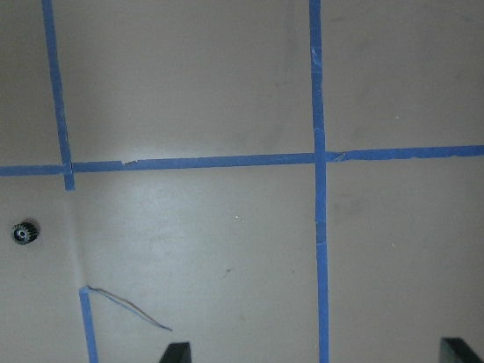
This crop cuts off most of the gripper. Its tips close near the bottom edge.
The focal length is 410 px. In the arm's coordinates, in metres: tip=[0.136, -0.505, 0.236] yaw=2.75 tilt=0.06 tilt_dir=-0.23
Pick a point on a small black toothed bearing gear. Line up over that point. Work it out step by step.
Small black toothed bearing gear: pixel (24, 232)
Where the gripper would land: (310, 231)
Gap right in the image ≈ -0.286 m
Gap up in the image ≈ 0.002 m
Image right, in the arm's axes = (cos(yaw), sin(yaw)) = (cos(2.75), sin(2.75)) = (-0.924, 0.382)
Image up, in the arm's axes = (-sin(yaw), cos(yaw)) = (-0.382, -0.924)
Move = gap right × image right + gap up × image up = -0.286 × (-0.924, 0.382) + 0.002 × (-0.382, -0.924) = (0.264, -0.111) m
Goal = tip + move = (0.136, -0.505) + (0.264, -0.111) = (0.400, -0.616) m
Distance to move = √(0.264² + (-0.111)²) = 0.286 m
Lined up already (within 0.02 m)? 0.286 ≥ 0.02, so no
